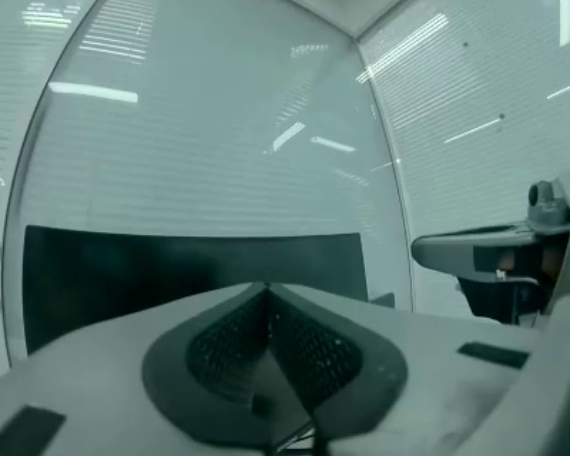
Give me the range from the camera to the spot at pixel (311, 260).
40.1 cm
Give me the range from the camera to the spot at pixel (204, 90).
45.4 cm
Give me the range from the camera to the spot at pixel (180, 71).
41.6 cm
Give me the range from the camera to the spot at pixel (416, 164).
83.1 cm
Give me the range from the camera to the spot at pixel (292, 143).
60.0 cm
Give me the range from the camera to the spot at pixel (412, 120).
81.0 cm
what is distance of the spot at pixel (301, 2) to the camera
70.1 cm
